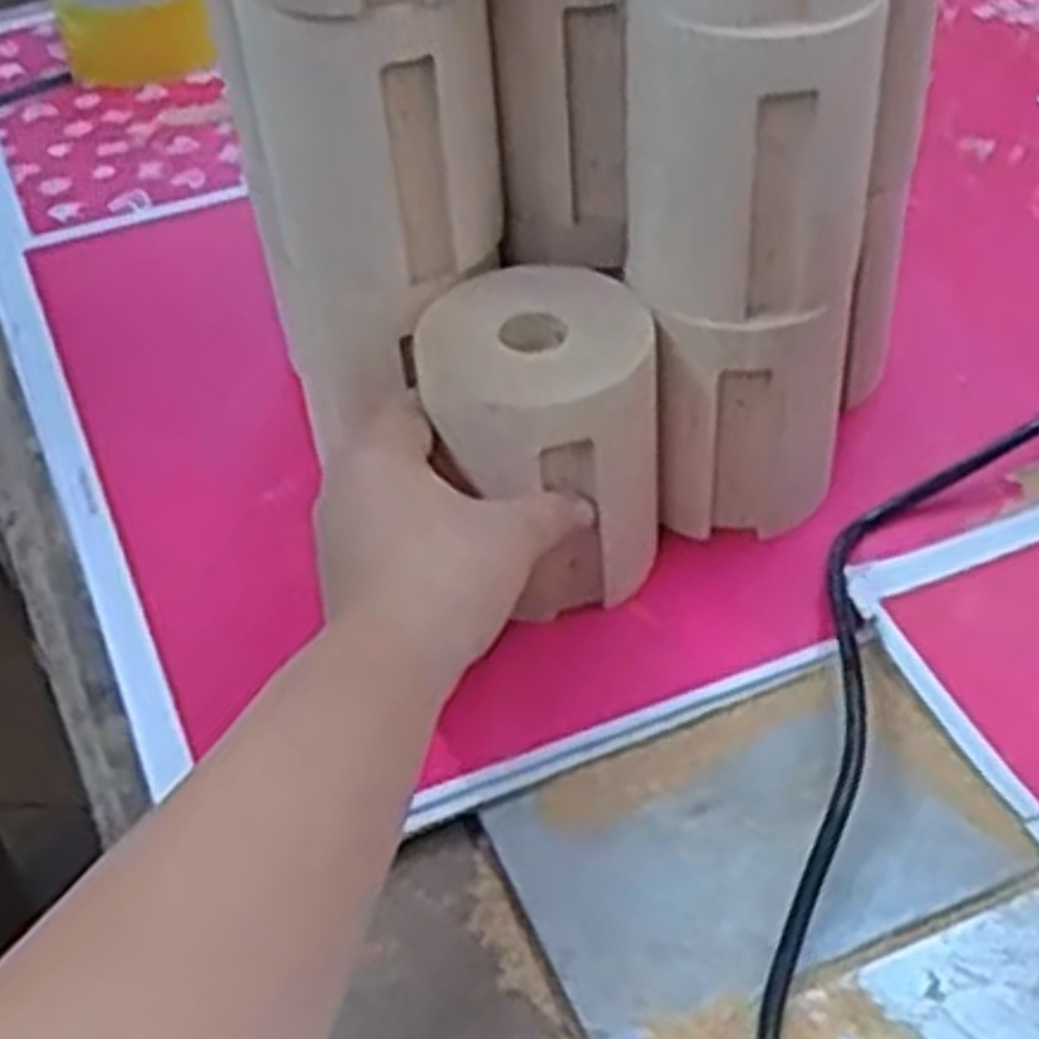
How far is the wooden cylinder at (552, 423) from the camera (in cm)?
53.1
